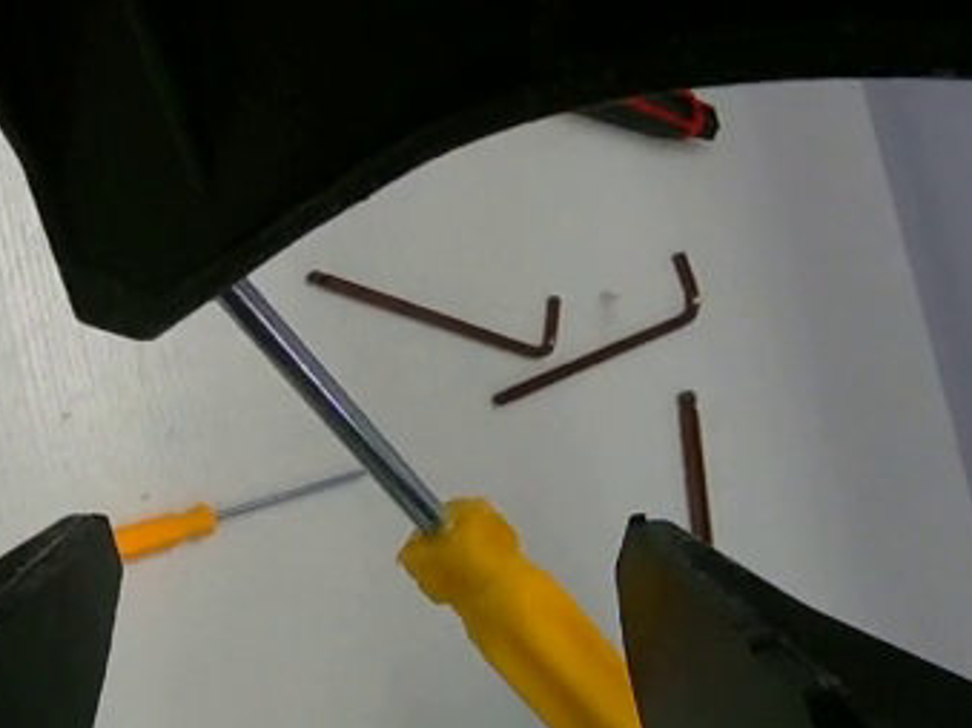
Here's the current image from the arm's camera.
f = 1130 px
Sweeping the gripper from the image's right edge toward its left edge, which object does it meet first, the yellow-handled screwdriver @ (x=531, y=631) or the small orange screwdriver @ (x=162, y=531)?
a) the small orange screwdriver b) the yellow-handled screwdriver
b
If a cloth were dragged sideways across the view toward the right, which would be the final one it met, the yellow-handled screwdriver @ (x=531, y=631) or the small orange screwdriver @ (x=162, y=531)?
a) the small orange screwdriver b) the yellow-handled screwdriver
b
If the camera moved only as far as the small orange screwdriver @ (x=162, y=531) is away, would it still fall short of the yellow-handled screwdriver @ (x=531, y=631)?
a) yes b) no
b
